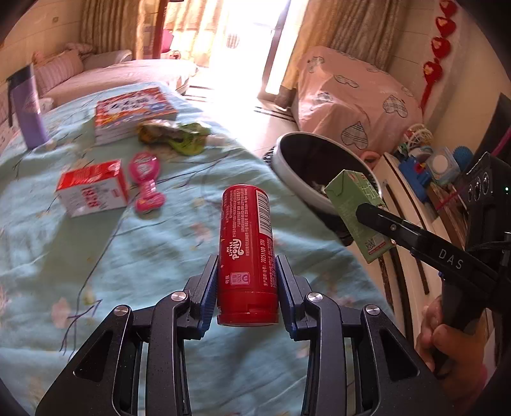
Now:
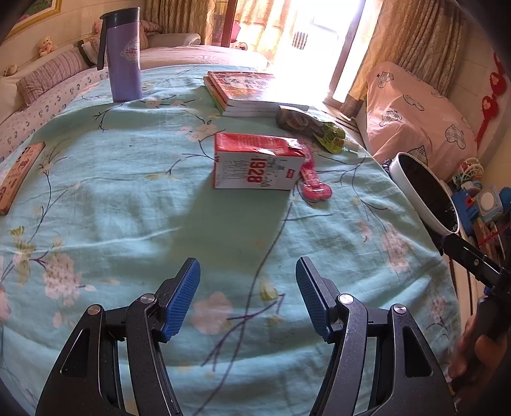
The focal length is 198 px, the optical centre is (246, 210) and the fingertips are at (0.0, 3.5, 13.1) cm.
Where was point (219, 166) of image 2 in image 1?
[64, 200]
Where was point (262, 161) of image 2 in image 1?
[89, 189]
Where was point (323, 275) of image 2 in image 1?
[137, 284]
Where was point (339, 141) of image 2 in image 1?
[201, 140]
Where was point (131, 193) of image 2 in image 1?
[27, 231]
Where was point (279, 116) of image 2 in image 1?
[138, 133]
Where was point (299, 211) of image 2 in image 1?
[127, 225]
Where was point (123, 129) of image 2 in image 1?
[29, 176]
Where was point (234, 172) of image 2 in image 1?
[77, 203]
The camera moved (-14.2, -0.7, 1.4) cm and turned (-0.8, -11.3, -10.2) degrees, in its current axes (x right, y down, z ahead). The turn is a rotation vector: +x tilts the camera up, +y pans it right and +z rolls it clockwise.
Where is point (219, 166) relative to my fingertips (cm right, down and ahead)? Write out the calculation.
In image 1: (64, 200)
Lens distortion: too large to triangulate
Depth ≈ 17.2 cm
Right of the camera = (x − centre x) × depth / focal length = (219 − 246) × 17.2 / 198 = -2.3 cm
Down from the camera = (y − centre y) × depth / focal length = (166 − 210) × 17.2 / 198 = -3.8 cm
From the fingertips = (right, down, depth) − fingertips = (-2.3, -3.8, 17.2) − (0.0, 3.5, 13.1) = (-2.3, -7.3, 4.1) cm
Between the fingers? no
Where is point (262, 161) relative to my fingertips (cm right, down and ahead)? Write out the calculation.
In image 1: (89, 189)
Lens distortion: too large to triangulate
Depth ≈ 17.6 cm
Right of the camera ≈ 1.5 cm
Down from the camera ≈ -4.5 cm
From the fingertips = (right, down, depth) − fingertips = (1.5, -4.5, 17.6) − (0.0, 3.5, 13.1) = (1.5, -8.0, 4.5) cm
Between the fingers? no
